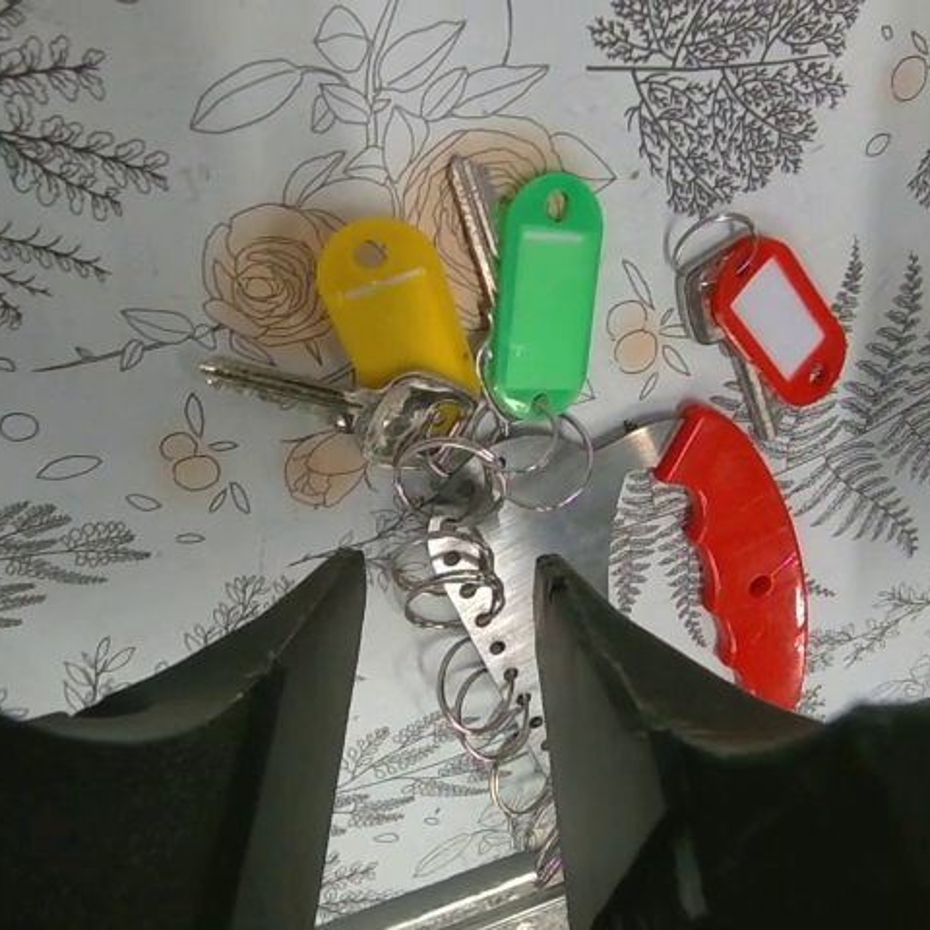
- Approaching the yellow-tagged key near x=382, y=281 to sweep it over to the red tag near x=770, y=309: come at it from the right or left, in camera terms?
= left
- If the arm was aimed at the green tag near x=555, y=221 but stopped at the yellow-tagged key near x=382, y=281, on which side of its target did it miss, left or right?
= left
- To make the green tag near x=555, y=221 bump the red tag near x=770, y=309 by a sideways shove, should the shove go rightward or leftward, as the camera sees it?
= rightward
